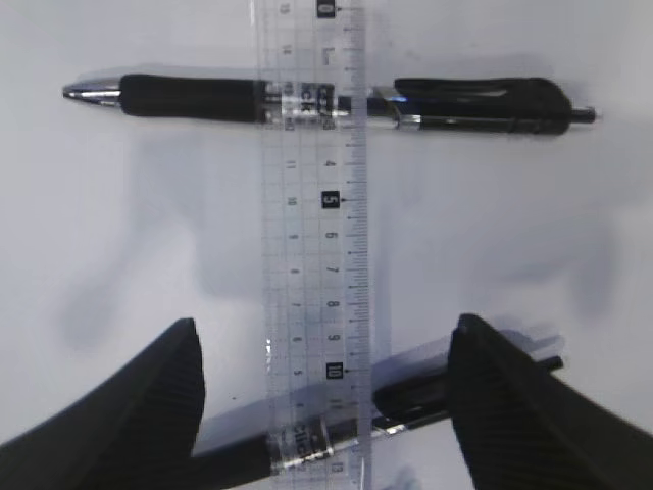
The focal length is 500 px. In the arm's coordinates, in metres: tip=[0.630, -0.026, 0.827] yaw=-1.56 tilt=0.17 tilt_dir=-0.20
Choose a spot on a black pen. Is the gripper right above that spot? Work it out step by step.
Black pen: at (532, 106)
Where the gripper would land: (318, 288)
Error right in the image ≈ 0.060 m
Error up in the image ≈ 0.052 m
Image right, in the arm's axes = (cos(yaw), sin(yaw)) = (cos(-1.56), sin(-1.56)) = (0.011, -1.000)
Image up, in the arm's axes = (-sin(yaw), cos(yaw)) = (1.000, 0.011)
Move = error right · image right + error up · image up = 0.060 · (0.011, -1.000) + 0.052 · (1.000, 0.011) = (0.053, -0.059) m
Target = tip + move = (0.630, -0.026) + (0.053, -0.059) = (0.683, -0.085) m
Length of the move = √(0.053² + (-0.059)²) = 0.079 m
Lined up (within 0.02 m)? 0.079 ≥ 0.02, so no
